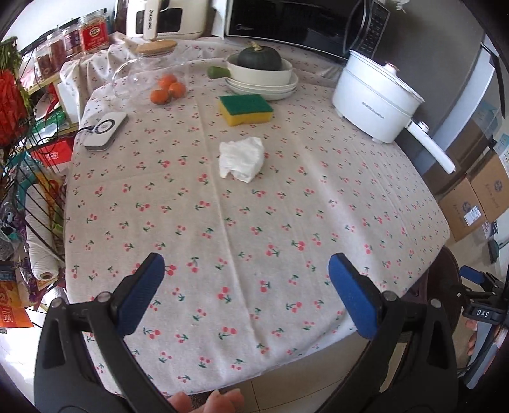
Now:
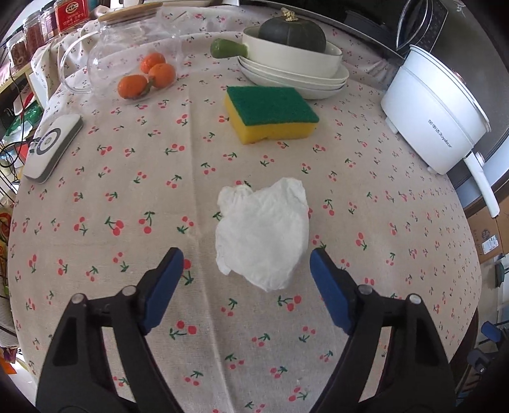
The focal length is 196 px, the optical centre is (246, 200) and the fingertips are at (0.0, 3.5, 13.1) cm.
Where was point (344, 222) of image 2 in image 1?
[290, 161]
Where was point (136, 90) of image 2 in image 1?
[163, 99]
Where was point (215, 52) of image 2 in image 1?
[210, 75]
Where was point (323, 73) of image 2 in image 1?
[278, 83]
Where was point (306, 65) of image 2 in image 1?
[266, 80]
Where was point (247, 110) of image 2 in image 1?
[232, 108]
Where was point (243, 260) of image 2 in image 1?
[231, 162]
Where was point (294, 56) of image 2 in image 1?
[258, 75]
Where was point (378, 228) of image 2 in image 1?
[313, 164]
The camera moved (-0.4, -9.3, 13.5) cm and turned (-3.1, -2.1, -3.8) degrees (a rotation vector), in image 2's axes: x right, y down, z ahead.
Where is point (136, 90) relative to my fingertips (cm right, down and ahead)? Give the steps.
Match in image 1: (163, 99)
Lens distortion: too large to triangulate
Estimated depth: about 18.1 cm
Right of the camera: about -13.2 cm
Down from the camera: about -13.2 cm
From the fingertips = (right, down, depth) - fingertips = (-13.2, -13.2, 18.1) - (0.0, 3.5, 13.1) = (-13.2, -16.7, 5.0) cm
Between the fingers? no
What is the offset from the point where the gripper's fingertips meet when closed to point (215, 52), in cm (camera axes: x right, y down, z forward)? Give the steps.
Match in image 1: (210, 75)
Lens distortion: too large to triangulate
Estimated depth: about 19.1 cm
Right of the camera: about -3.8 cm
Down from the camera: about -18.4 cm
From the fingertips = (right, down, depth) - fingertips = (-3.8, -18.4, 19.1) - (0.0, 3.5, 13.1) = (-3.8, -21.9, 6.0) cm
Between the fingers? no
